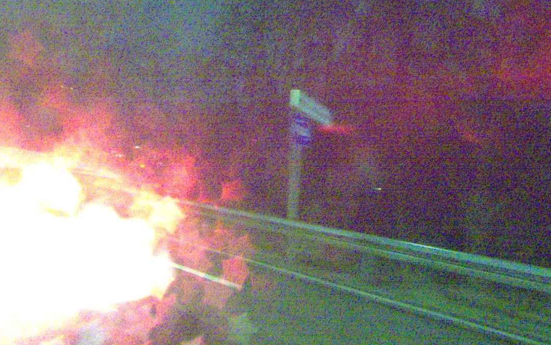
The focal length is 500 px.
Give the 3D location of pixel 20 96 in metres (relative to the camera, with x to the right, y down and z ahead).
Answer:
(-15.23, -4.39, 28.41)

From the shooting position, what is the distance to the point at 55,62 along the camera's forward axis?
20.7 m

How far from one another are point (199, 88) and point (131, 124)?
220 inches

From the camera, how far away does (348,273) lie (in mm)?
9707

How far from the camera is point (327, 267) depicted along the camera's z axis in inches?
420

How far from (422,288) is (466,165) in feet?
42.7

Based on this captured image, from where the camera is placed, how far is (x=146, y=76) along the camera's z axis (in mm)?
21935

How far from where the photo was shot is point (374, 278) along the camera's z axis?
9.00m

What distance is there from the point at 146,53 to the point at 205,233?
45.2 ft

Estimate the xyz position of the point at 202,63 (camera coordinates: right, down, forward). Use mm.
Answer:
(-3657, -5247, 24592)

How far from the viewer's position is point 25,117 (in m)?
28.9

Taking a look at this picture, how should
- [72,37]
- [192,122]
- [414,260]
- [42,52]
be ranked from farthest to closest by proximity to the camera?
[192,122] → [42,52] → [72,37] → [414,260]

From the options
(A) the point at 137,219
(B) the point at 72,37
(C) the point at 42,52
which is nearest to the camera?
(A) the point at 137,219

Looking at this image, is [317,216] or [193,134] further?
[193,134]

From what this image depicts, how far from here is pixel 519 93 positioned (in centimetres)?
1901

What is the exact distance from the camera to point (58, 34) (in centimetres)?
1771

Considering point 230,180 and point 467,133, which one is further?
point 230,180

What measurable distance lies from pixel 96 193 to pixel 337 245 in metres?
4.87

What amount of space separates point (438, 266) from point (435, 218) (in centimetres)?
3321

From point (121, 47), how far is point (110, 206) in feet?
59.6

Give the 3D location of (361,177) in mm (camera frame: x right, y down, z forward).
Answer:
(2995, 170, 18051)

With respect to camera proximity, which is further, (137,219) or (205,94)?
(205,94)

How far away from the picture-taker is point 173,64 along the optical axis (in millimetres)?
22063
